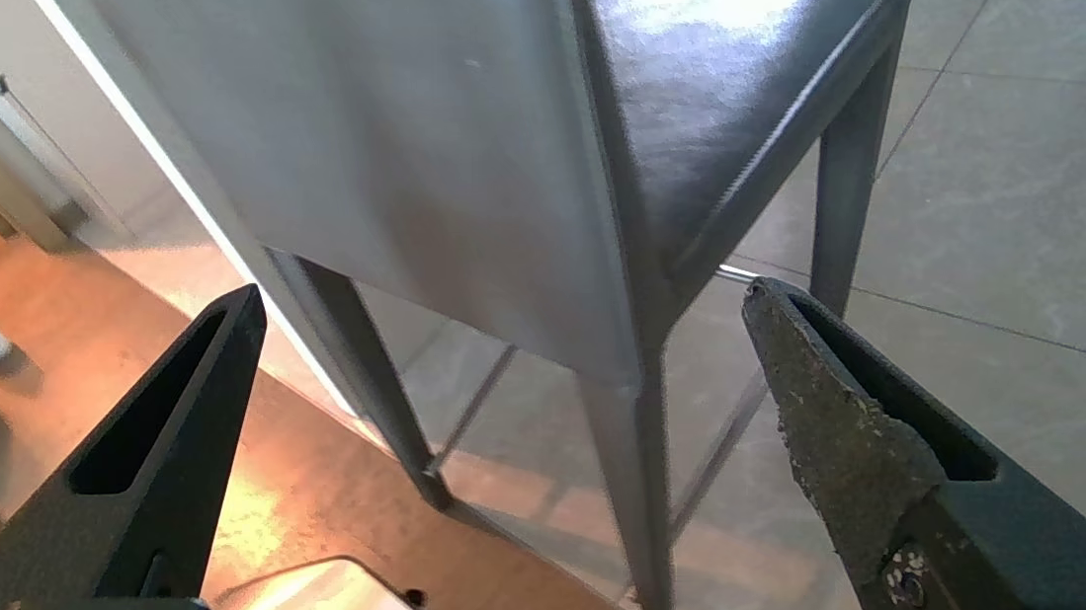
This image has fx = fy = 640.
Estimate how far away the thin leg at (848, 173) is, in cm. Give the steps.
Physical size ≈ 5.0 cm
Edges: (819, 168), (873, 179)
Apparent size = √((873 − 819)² + (179 − 168)²) = 55 px
Distance from the camera = focal length × physical size ÷ apparent size = 640 × 5.0 ÷ 55 = 58.2 cm
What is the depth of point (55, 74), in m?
1.422
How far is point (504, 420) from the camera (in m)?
0.980
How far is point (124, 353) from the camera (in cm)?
136.2
